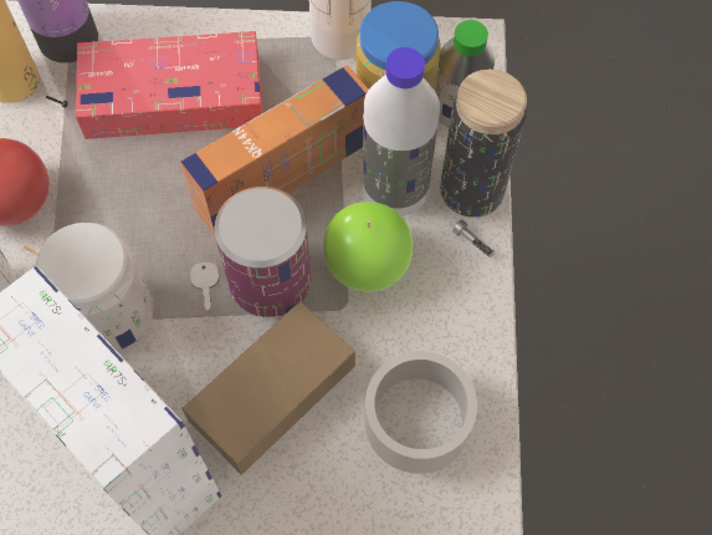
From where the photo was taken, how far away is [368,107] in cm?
81.5

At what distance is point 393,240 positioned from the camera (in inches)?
33.05

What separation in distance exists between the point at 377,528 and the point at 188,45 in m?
0.488

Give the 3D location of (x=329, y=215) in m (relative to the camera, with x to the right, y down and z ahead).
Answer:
(-0.024, -0.048, 0.926)

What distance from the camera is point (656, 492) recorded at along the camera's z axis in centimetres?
149.5

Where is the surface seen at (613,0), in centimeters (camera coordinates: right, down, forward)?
(49.7, -51.5, 190.8)

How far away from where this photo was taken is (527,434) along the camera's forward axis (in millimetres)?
1534

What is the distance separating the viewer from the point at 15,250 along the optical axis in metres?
0.911

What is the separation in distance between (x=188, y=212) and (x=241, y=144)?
4.13 inches

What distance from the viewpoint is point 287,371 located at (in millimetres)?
821

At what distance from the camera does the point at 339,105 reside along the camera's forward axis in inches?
34.53

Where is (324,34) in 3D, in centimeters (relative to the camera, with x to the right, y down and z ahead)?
(-3.0, -22.8, 97.5)

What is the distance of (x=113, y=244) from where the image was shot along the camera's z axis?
31.22 inches

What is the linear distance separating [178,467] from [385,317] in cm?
26.7

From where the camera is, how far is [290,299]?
0.855 meters
